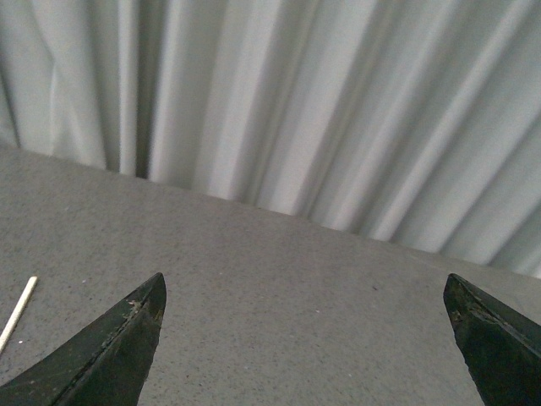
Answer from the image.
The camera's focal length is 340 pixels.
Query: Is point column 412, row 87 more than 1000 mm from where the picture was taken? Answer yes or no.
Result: No.
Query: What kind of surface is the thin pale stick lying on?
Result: A speckled grey tabletop or counter
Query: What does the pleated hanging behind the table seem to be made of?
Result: Fabric
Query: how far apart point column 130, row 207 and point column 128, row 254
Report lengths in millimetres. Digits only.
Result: 111
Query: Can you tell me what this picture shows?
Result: A mostly empty, speckled grey surface with a thin pale stick at the left edge, a light curtain behind it, and two dark gripper fingers in the lower corners.
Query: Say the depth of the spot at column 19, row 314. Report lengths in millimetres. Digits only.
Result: 357
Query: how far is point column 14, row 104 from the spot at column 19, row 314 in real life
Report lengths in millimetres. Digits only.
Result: 401
